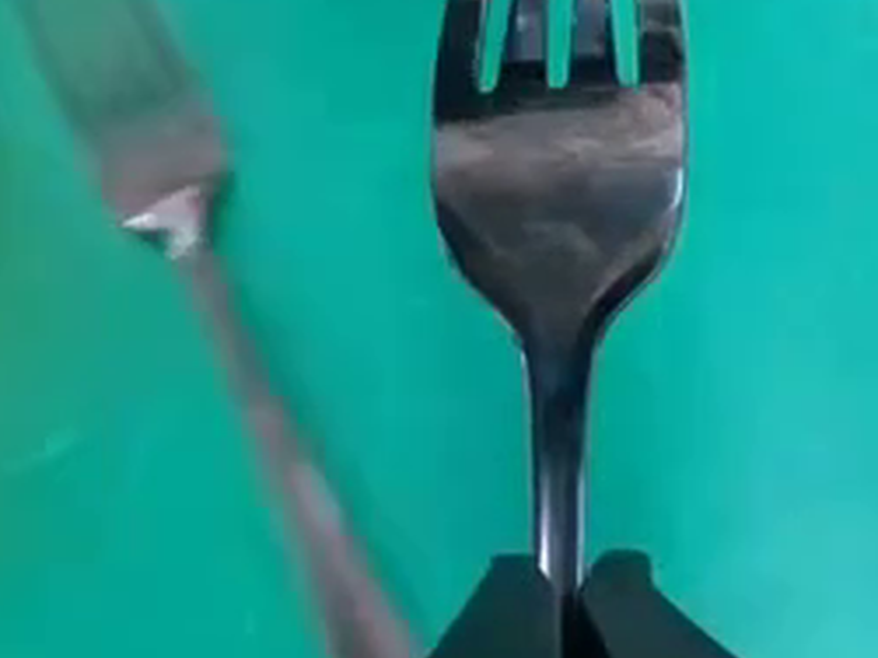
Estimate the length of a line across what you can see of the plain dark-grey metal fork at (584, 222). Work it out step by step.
Real size ≈ 2.4 cm
Opposite edges: (439, 222), (676, 222)
Size in pixels = 676 − 439 = 237 px
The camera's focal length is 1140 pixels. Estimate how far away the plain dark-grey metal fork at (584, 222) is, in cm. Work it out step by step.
Depth = focal length × real size ÷ size in pixels = 1140 × 2.4 ÷ 237 = 11.5 cm
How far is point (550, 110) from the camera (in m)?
0.117
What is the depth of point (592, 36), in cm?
12.0
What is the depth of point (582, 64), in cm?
11.9
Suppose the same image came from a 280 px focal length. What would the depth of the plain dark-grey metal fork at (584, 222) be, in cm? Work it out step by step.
Depth = focal length × real size ÷ size in pixels = 280 × 2.4 ÷ 237 = 2.8 cm
